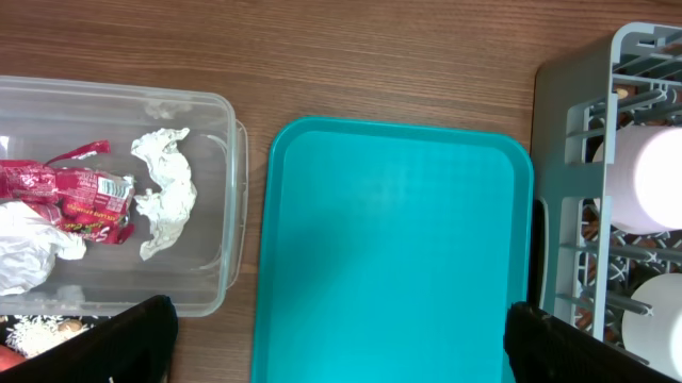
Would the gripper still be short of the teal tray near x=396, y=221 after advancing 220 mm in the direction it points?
yep

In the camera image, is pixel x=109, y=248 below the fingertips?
nope

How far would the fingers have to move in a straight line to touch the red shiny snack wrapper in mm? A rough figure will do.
369

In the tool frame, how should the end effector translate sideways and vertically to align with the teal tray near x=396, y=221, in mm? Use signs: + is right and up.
[+63, -134]

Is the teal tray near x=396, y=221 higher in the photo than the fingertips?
yep

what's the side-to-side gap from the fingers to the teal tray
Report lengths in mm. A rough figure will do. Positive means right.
+63

